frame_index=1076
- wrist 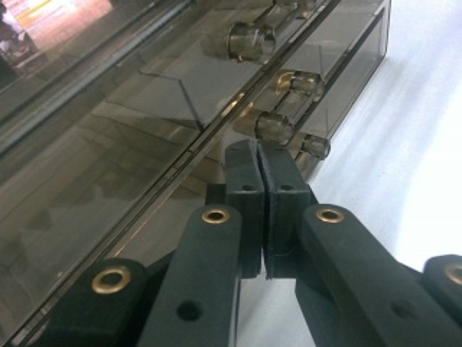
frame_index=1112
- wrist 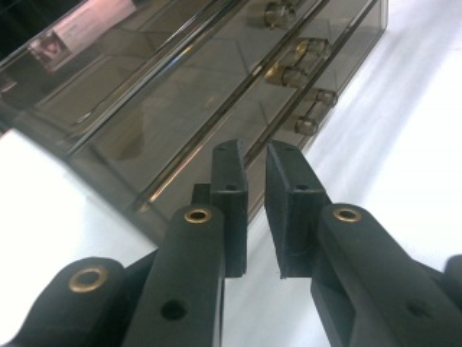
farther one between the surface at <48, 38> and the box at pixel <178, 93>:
the surface at <48, 38>
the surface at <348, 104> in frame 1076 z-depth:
180 mm
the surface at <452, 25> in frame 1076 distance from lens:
209 mm
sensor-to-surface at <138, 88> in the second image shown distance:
96 mm
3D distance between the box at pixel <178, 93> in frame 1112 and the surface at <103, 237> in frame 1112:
136 mm
